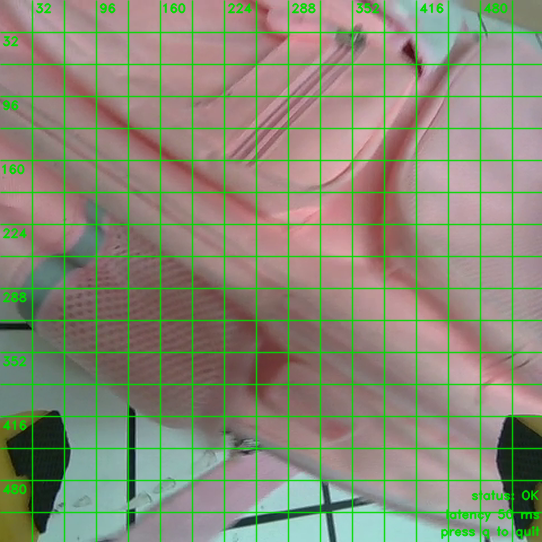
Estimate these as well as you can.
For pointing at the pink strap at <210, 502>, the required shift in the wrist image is down.
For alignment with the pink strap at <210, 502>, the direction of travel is left.
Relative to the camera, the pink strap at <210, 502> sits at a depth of 0.22 meters.
